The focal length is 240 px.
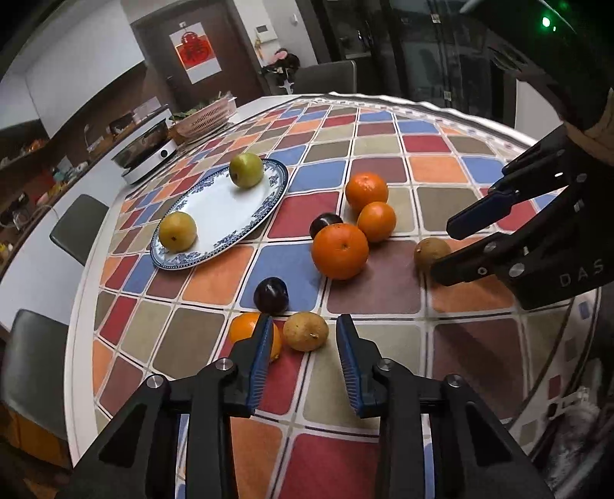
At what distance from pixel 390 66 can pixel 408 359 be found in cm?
177.0

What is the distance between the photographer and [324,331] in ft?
0.467

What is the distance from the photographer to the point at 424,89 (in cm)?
102.5

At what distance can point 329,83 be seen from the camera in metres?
0.685

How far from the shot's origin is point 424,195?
0.213 m

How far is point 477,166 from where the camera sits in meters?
0.223

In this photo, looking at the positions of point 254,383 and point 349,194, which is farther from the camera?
point 349,194

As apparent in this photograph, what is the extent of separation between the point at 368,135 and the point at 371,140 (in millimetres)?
22

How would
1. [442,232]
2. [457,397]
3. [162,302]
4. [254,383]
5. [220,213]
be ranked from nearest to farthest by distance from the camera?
1. [457,397]
2. [254,383]
3. [442,232]
4. [162,302]
5. [220,213]

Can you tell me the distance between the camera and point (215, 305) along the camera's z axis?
20.0 centimetres

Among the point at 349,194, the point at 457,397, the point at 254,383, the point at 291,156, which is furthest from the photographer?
the point at 291,156

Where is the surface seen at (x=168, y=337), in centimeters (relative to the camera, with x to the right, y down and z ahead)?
(-13.0, 7.4, 19.1)

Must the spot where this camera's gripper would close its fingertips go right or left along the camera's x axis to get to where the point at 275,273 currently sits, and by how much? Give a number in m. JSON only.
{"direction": "left", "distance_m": 0.025}

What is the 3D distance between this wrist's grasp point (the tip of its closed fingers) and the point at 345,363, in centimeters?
4.3

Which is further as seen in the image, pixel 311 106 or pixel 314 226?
pixel 311 106

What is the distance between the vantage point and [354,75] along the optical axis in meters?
0.597

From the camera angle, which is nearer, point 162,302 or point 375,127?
point 162,302

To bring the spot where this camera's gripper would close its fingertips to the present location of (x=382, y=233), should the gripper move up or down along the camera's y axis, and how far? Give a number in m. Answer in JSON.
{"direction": "up", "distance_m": 0.056}

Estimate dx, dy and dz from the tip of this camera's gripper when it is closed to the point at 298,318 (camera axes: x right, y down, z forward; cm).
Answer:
(-0.3, 0.1, 1.3)

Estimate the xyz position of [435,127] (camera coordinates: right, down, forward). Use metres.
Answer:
(0.227, -0.231, 0.314)

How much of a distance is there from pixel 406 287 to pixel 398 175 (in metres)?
0.151

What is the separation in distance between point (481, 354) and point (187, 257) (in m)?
0.283

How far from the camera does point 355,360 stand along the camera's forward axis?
0.273 feet

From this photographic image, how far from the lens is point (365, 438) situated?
0.104 meters

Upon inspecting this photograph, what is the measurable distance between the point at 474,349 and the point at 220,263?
23.5 cm

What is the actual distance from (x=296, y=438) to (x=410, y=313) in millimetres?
110

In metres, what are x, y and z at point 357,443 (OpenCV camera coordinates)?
(0.030, 0.104, 0.103)
